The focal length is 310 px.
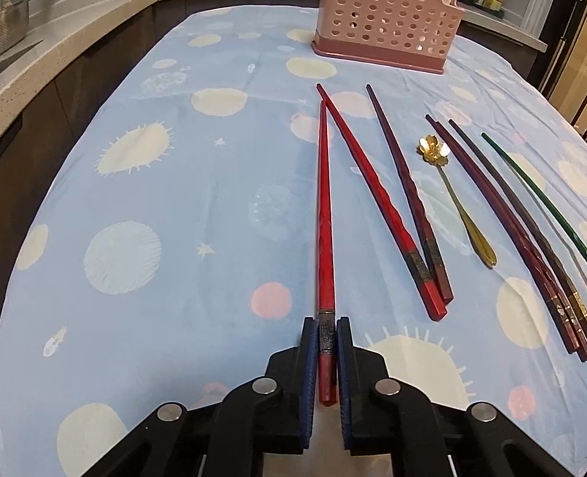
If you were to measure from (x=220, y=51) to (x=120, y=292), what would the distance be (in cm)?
31.7

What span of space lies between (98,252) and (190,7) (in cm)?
81.7

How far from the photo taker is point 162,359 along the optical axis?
4.85 inches

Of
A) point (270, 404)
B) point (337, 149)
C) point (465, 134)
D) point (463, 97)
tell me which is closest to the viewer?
point (270, 404)

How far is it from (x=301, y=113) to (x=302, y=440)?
0.235m

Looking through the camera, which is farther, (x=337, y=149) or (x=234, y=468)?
(x=337, y=149)

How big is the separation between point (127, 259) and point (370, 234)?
0.446 feet

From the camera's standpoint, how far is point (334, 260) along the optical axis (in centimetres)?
16.0

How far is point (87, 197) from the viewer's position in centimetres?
17.8

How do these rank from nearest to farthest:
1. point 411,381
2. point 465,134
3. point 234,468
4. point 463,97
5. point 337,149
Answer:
point 234,468 → point 411,381 → point 337,149 → point 465,134 → point 463,97

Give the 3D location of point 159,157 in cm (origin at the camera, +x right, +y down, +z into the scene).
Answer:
(-9.6, -5.7, 20.2)

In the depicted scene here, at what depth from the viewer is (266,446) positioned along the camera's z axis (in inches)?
2.40

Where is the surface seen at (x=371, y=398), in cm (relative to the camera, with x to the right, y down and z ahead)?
(1.9, 4.0, 6.9)

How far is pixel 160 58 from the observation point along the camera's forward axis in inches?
12.57

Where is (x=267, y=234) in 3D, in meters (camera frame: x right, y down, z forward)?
(-0.014, -0.002, 0.168)

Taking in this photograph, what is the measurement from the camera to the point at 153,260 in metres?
0.154

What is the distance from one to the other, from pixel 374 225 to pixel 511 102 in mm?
367

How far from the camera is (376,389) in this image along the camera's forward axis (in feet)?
0.227

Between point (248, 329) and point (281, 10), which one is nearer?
point (248, 329)

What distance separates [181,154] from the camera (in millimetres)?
204

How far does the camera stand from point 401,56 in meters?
0.337

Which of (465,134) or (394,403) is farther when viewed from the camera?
(465,134)
